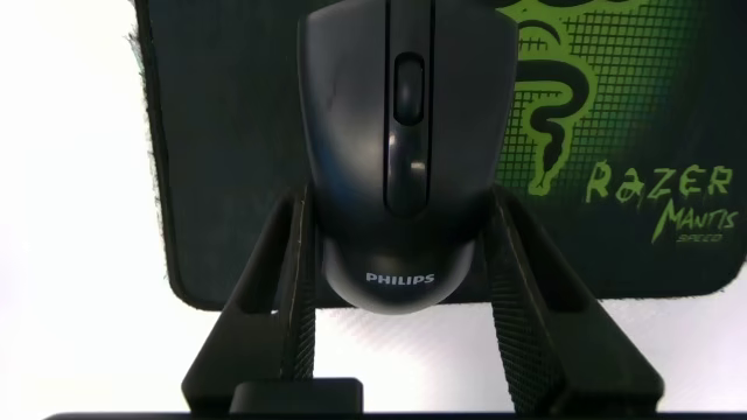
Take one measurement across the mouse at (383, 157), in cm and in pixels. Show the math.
True size ≈ 5.2 cm
Endpoints: (308, 157), (497, 157)
Size in pixels = 497 − 308 = 189 px
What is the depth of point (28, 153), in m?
0.14
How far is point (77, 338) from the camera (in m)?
0.17
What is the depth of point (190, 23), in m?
0.13
